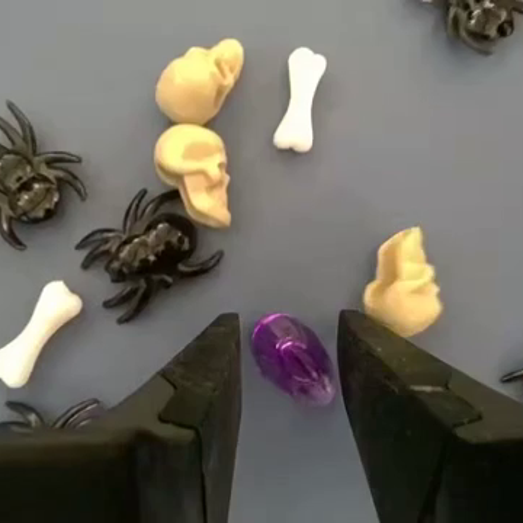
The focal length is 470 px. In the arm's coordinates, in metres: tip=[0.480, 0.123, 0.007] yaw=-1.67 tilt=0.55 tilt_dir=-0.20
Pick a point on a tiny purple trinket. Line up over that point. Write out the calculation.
Tiny purple trinket: at (292, 358)
Spot straight below the gripper: (285, 340)
Offset right in the image ≈ 0.001 m
Offset up in the image ≈ -0.004 m
Image right, in the arm's axes = (cos(yaw), sin(yaw)) = (cos(-1.67), sin(-1.67)) = (-0.099, -0.995)
Image up, in the arm's axes = (-sin(yaw), cos(yaw)) = (0.995, -0.099)
Move = offset right * image right + offset up * image up = 0.001 * (-0.099, -0.995) + (-0.004) * (0.995, -0.099) = (-0.004, -0.001) m
Goal = tip + move = (0.480, 0.123) + (-0.004, -0.001) = (0.476, 0.122) m
Distance to move = sqrt((-0.004)^2 + (-0.001)^2) = 0.004 m
Lined up already (within 0.02 m)? 0.004 < 0.02, so yes
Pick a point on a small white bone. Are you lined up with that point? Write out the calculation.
Small white bone: at (12, 362)
Spot straight below the gripper: (285, 340)
Offset right in the image ≈ -0.062 m
Offset up in the image ≈ -0.005 m
Image right, in the arm's axes = (cos(yaw), sin(yaw)) = (cos(-1.67), sin(-1.67)) = (-0.099, -0.995)
Image up, in the arm's axes = (-sin(yaw), cos(yaw)) = (0.995, -0.099)
Move = offset right * image right + offset up * image up = -0.062 * (-0.099, -0.995) + (-0.005) * (0.995, -0.099) = (0.001, 0.062) m
Goal = tip + move = (0.480, 0.123) + (0.001, 0.062) = (0.481, 0.185) m
Distance to move = sqrt(0.001^2 + 0.062^2) = 0.062 m
Lined up (within 0.02 m)? 0.062 >= 0.02, so no
